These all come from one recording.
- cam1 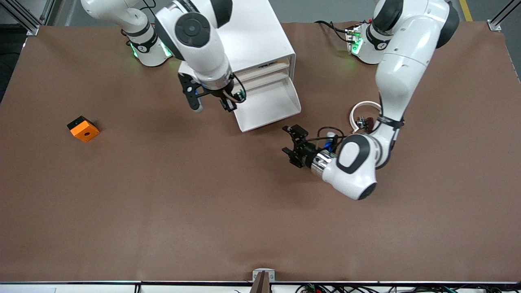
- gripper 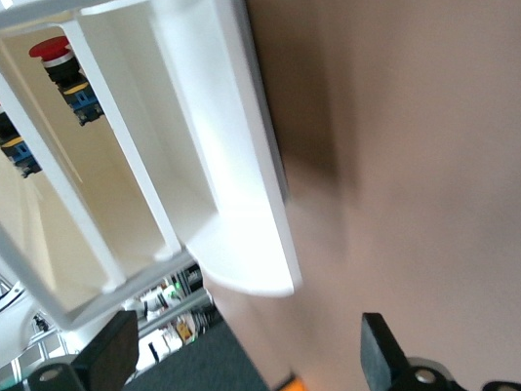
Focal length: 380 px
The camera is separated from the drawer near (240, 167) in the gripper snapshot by 45.8 cm.
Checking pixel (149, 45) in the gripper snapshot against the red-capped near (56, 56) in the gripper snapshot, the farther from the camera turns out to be pixel (149, 45) in the gripper snapshot.
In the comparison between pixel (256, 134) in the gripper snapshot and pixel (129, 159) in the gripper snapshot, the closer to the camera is pixel (129, 159) in the gripper snapshot.
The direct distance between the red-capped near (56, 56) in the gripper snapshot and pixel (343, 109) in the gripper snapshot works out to 25.4 cm.
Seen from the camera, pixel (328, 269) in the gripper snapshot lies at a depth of 46.4 cm.
